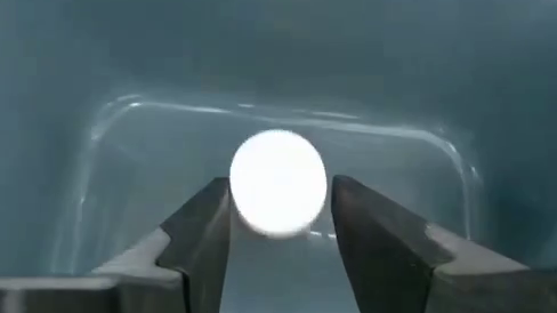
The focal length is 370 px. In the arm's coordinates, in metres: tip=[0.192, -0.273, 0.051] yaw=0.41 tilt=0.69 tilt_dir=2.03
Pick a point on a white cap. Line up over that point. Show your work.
White cap: pixel (279, 183)
Going straight down, the gripper lands at: (289, 196)
Gap right in the image ≈ -0.003 m
Gap up in the image ≈ 0.003 m
Image right, in the arm's axes = (cos(yaw), sin(yaw)) = (cos(0.41), sin(0.41)) = (0.917, 0.399)
Image up, in the arm's axes = (-sin(yaw), cos(yaw)) = (-0.399, 0.917)
Move = gap right × image right + gap up × image up = -0.003 × (0.917, 0.399) + 0.003 × (-0.399, 0.917) = (-0.004, 0.002) m
Goal = tip + move = (0.192, -0.273) + (-0.004, 0.002) = (0.188, -0.271) m
Distance to move = √((-0.004)² + 0.002²) = 0.004 m
Lined up before moving (within 0.02 m)? 0.004 < 0.02, so yes
